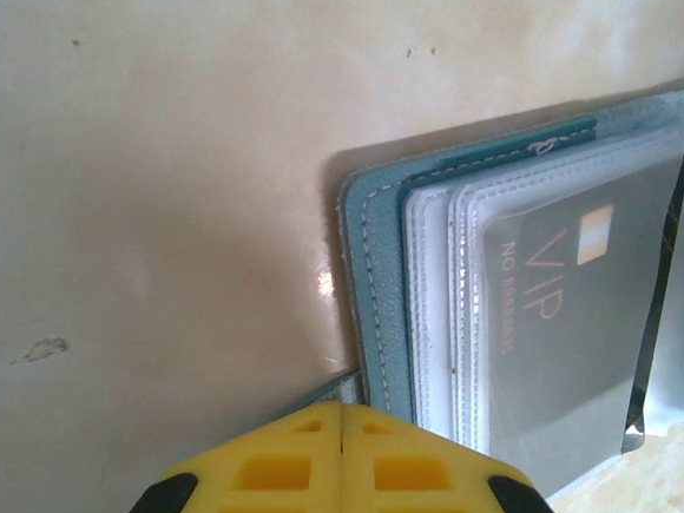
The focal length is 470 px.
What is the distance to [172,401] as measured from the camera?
7.9 centimetres

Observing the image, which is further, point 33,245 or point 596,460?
point 596,460

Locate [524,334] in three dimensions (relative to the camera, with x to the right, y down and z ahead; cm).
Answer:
(3.7, 1.6, 9.4)

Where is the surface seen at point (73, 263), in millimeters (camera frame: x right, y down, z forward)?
(-38, 1, 65)

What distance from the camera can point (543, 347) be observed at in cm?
9.8

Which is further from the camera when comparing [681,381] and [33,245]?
[681,381]

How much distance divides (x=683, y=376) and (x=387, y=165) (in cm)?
11.5

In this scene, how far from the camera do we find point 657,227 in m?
0.101

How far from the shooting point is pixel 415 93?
7.9 centimetres

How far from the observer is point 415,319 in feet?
0.282

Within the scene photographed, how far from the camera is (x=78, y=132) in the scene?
0.060m

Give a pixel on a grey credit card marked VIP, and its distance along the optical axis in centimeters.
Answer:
(565, 313), 9.7 centimeters

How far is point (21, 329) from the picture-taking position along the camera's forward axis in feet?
0.214

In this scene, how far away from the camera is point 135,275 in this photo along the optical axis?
6.9 centimetres

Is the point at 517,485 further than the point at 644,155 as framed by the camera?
No

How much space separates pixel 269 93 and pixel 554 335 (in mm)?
75
